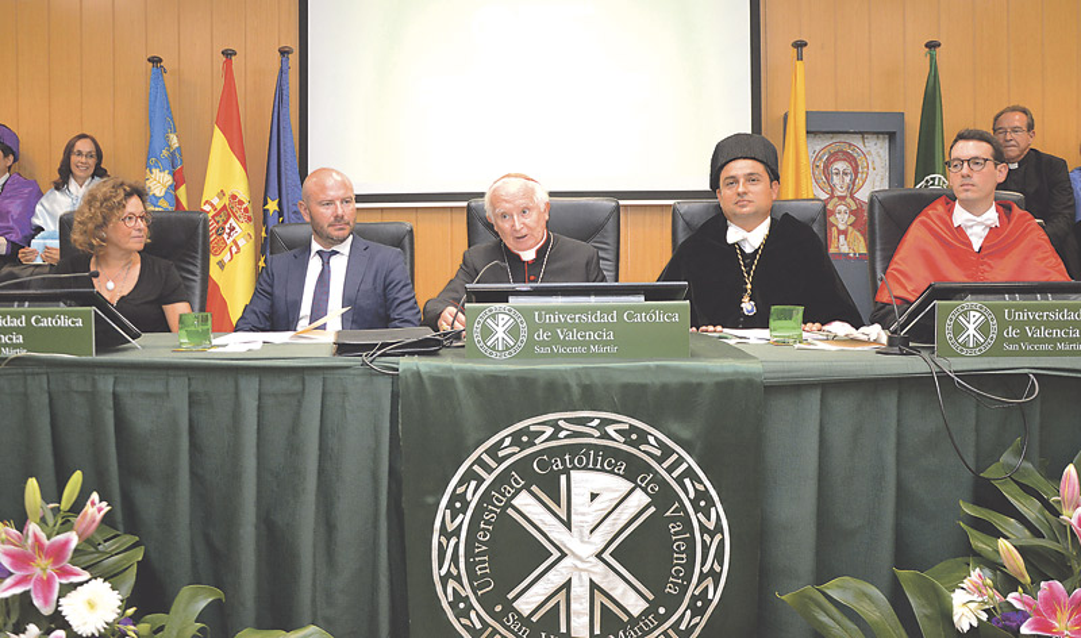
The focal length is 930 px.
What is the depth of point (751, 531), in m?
1.689
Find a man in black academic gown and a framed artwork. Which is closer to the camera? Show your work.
Man in black academic gown: at (754, 250), depth ≈ 273.9 cm
Framed artwork: at (853, 181), depth ≈ 424.0 cm
Depths: 273.9 < 424.0
Answer: man in black academic gown
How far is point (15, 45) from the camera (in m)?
4.383
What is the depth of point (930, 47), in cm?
410.3
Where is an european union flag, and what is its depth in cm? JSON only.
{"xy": [281, 162], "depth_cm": 404.1}
